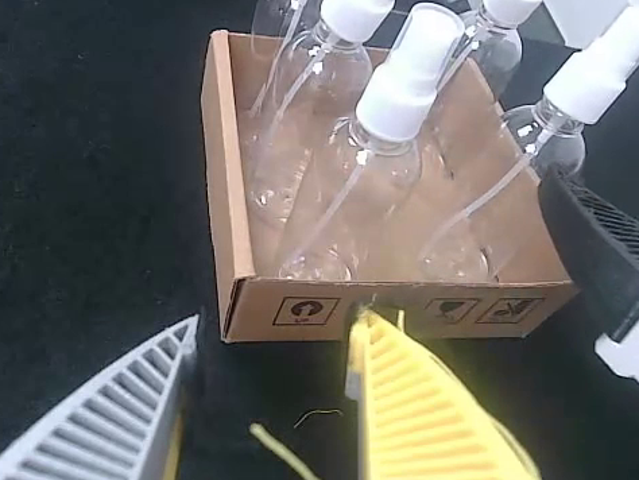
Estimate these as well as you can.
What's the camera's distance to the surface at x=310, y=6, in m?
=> About 0.273 m from the camera.
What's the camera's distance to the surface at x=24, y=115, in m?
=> About 0.316 m from the camera.
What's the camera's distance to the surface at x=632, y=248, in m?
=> About 0.185 m from the camera.
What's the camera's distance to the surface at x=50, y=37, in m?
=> About 0.357 m from the camera.
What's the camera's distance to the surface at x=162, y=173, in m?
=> About 0.318 m from the camera.
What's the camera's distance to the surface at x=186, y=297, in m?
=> About 0.278 m from the camera.
